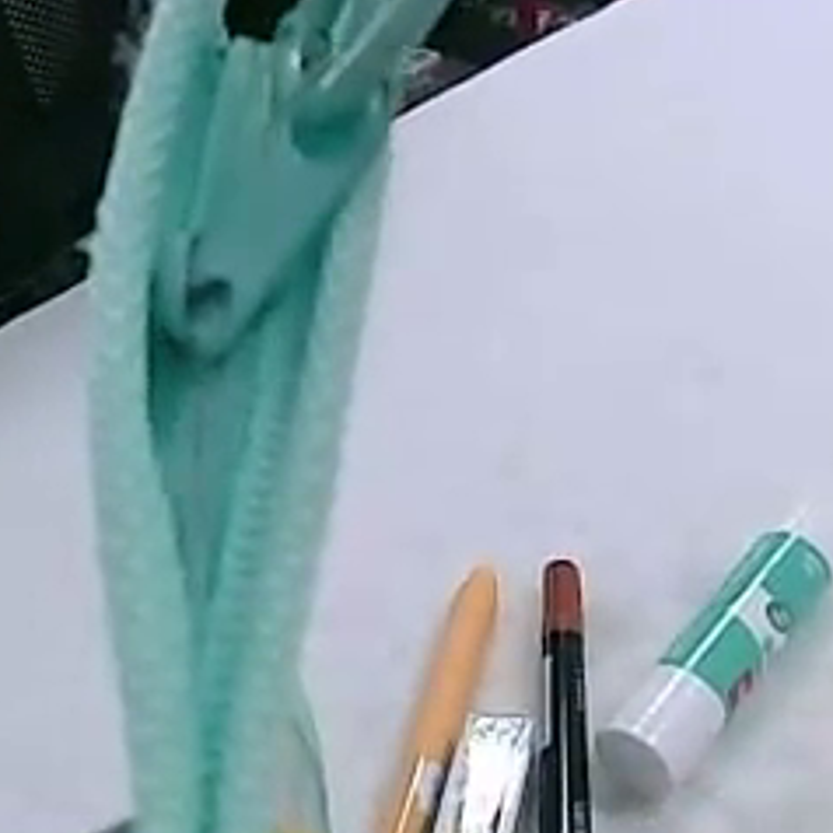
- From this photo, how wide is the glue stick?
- 19 millimeters
